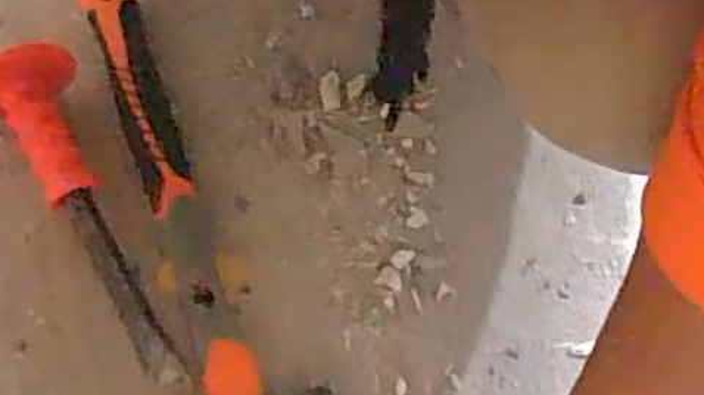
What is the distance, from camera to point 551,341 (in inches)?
22.65

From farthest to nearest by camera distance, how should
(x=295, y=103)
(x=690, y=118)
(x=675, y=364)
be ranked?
(x=295, y=103) > (x=675, y=364) > (x=690, y=118)

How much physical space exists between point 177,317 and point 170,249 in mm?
42

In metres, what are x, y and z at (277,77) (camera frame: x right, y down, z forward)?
(-0.052, -0.085, 0.660)

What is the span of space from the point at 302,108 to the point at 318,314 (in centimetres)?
15.0

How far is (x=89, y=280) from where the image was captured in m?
0.591

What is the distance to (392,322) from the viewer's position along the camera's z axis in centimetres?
58.0

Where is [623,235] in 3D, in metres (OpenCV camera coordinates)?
(0.179, 0.025, 0.607)

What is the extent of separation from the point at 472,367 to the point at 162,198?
216 millimetres

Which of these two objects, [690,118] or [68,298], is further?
[68,298]

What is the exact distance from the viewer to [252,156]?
2.092 ft

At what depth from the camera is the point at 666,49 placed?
34.9cm

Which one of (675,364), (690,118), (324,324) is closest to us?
(690,118)

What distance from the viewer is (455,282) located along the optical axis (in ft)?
1.935

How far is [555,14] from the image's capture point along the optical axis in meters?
0.375

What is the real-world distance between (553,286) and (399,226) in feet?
0.346

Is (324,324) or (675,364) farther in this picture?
(324,324)

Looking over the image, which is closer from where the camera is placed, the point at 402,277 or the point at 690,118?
the point at 690,118

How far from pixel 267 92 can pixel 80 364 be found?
21.9 cm

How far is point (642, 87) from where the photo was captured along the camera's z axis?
1.176ft

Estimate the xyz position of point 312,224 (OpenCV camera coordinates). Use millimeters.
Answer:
(-25, 18, 611)

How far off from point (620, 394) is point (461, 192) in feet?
0.820

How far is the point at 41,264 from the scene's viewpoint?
0.599m
